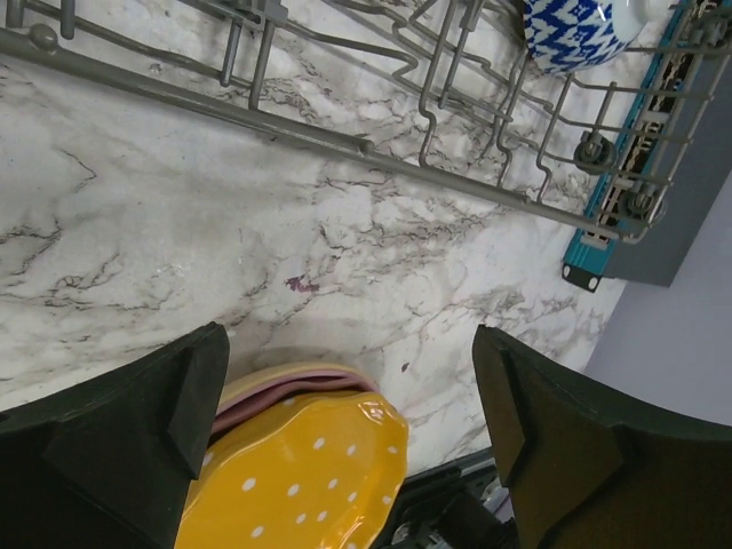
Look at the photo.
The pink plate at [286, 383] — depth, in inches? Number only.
9.8

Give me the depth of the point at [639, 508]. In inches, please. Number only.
2.4

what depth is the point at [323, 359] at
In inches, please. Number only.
12.3

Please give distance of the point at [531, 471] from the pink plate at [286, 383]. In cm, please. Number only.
17.3

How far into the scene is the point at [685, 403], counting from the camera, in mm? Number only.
650

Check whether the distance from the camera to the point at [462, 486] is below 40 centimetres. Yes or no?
No.

